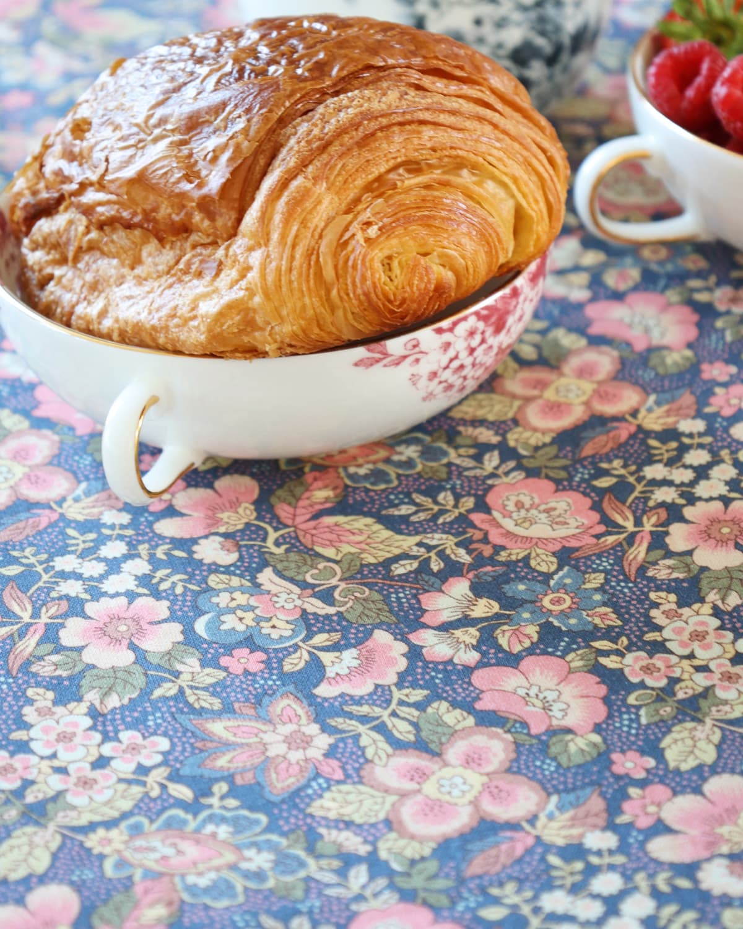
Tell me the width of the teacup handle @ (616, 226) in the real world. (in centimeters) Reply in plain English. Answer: I'd say 3.2 cm.
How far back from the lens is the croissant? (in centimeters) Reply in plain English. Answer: About 32.0 cm.
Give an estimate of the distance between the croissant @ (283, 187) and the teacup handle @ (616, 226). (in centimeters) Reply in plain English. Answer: roughly 13.1 cm
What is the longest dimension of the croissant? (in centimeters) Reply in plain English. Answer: Approximately 11.5 cm.
